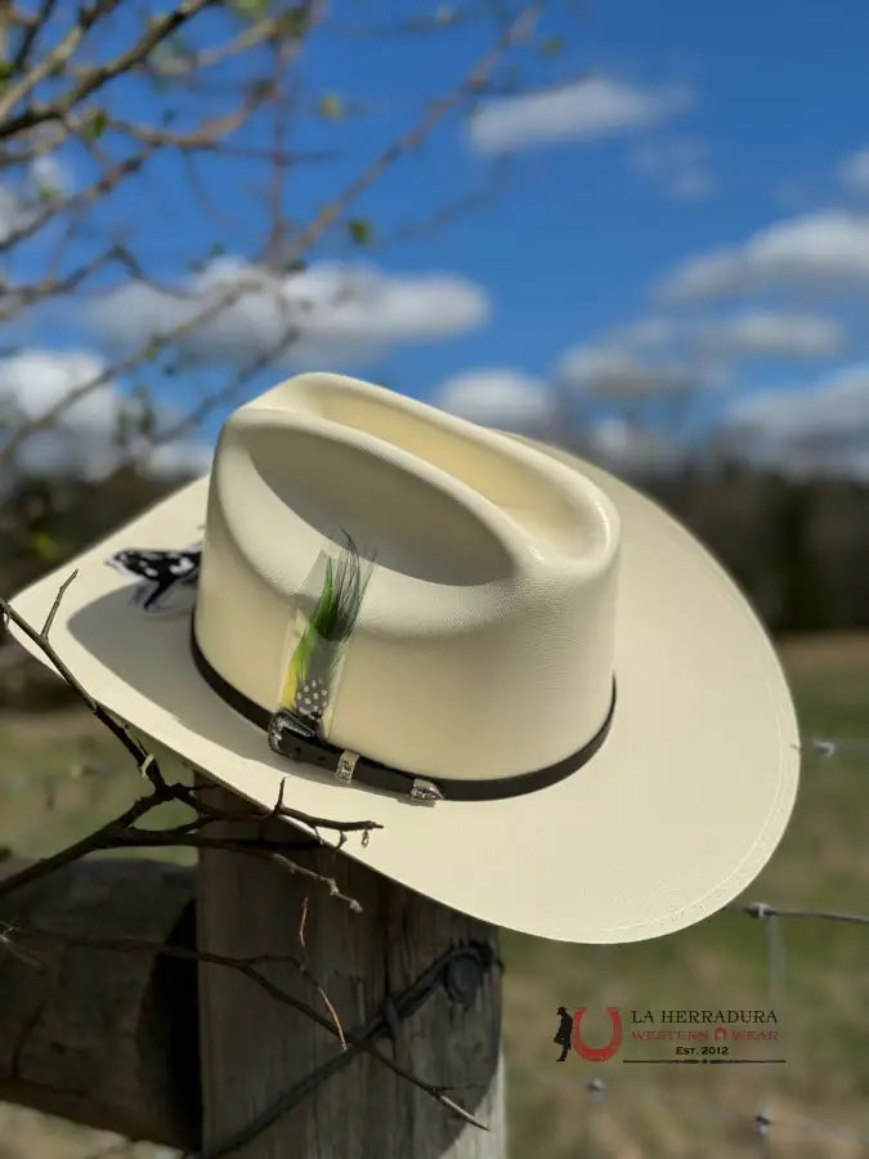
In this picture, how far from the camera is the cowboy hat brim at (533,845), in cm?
The camera is 79.2 centimetres from the cowboy hat brim at (533,845).

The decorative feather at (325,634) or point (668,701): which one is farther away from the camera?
It's point (668,701).

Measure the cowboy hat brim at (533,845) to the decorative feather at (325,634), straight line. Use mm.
approx 134 millimetres

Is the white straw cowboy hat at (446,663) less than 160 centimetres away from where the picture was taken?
yep

